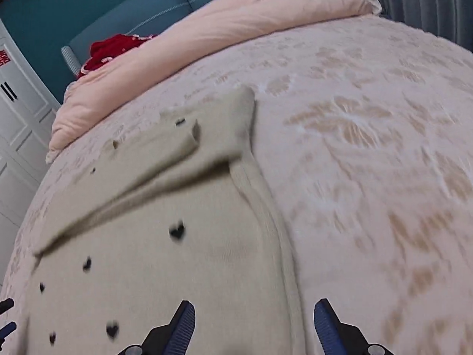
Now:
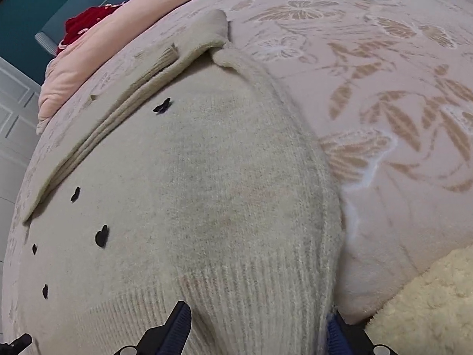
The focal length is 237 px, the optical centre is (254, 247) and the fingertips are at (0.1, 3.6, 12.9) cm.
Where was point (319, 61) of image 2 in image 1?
[376, 252]
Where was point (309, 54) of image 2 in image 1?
[366, 232]
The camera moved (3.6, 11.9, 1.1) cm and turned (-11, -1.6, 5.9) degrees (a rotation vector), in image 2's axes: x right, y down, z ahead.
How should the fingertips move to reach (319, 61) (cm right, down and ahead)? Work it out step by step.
In image 1: (376, 252)
Lens distortion: too large to triangulate
Depth by eye ≈ 15.3 cm
Right of the camera ≈ 5.7 cm
Down from the camera ≈ -16.2 cm
Offset = (right, down, depth) - fingertips = (5.7, -16.2, 15.3) - (0.1, 3.6, 12.9) = (5.6, -19.8, 2.4) cm
Between the fingers? no
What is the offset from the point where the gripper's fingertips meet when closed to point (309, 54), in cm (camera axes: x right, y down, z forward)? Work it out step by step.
In image 1: (366, 232)
Lens distortion: too large to triangulate
Depth by eye ≈ 16.1 cm
Right of the camera ≈ 5.1 cm
Down from the camera ≈ -18.0 cm
Offset = (right, down, depth) - fingertips = (5.1, -18.0, 16.1) - (0.1, 3.6, 12.9) = (5.0, -21.6, 3.2) cm
Between the fingers? no
